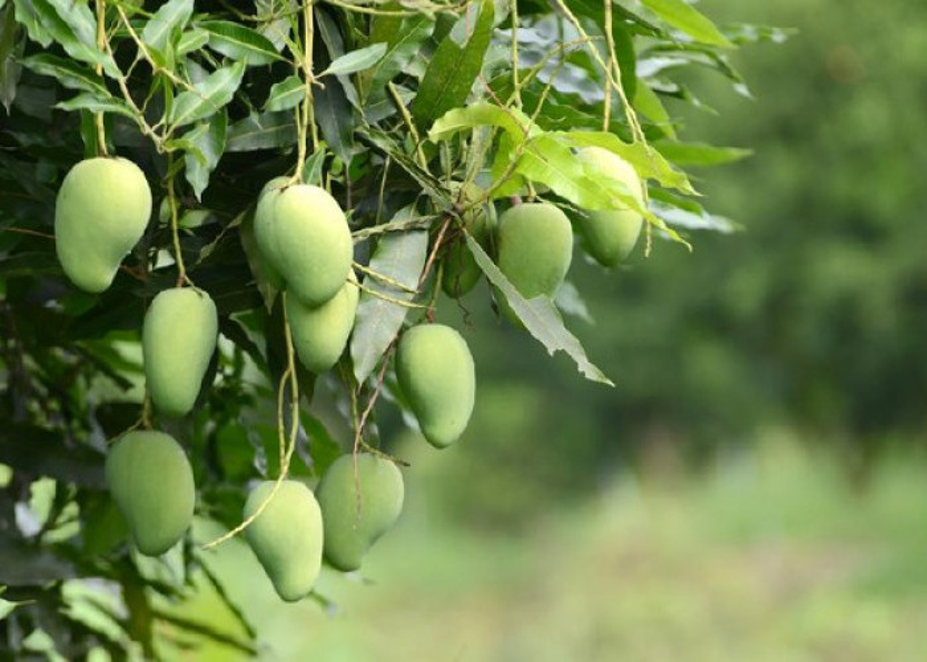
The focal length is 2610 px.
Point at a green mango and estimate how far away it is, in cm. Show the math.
Pixel: (99, 219)
Edges: (81, 289), (117, 158)
Size in the image = sqrt((117 - 81)**2 + (289 - 158)**2) = 136 px
Actual size ~ 10.7 cm
Distance from the camera = focal length * actual size / size in the image = 2610 * 10.7 / 136 = 205.3 cm
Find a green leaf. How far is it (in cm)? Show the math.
Pixel: (380, 310)
Edges: (358, 380), (412, 209)
Size in the image = sqrt((412 - 358)**2 + (380 - 209)**2) = 179 px
Actual size ~ 14.9 cm
Distance from the camera = focal length * actual size / size in the image = 2610 * 14.9 / 179 = 217.3 cm
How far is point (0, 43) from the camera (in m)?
2.114
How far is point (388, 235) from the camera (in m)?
2.192
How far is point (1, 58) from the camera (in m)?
2.113
